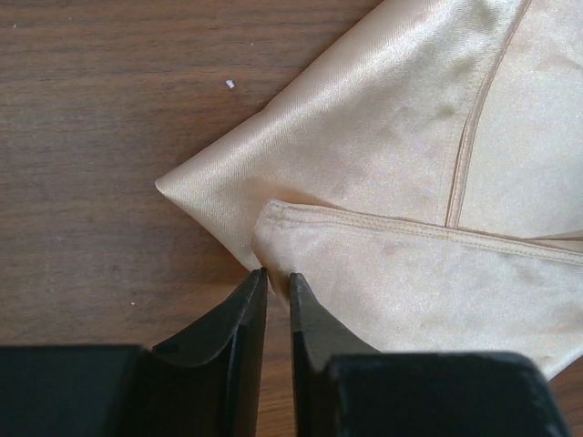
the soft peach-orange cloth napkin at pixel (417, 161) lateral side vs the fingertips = right
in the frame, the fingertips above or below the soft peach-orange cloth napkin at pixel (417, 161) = below
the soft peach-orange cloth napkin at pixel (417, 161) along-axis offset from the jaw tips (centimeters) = 6.2
